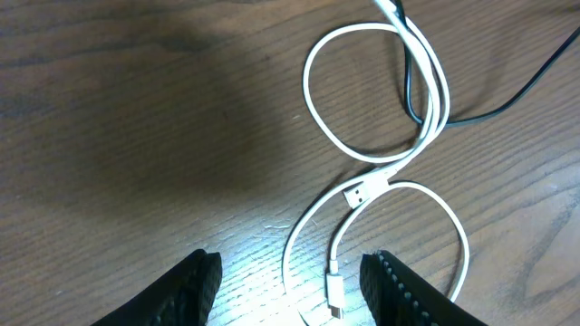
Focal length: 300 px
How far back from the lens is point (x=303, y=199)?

16.5 centimetres.

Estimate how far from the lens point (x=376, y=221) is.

17.5 centimetres.

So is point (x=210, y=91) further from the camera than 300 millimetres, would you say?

No.

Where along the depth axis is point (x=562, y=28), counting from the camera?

20.8 centimetres.

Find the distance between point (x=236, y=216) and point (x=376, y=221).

8.2 centimetres.

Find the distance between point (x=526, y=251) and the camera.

19.9 centimetres.

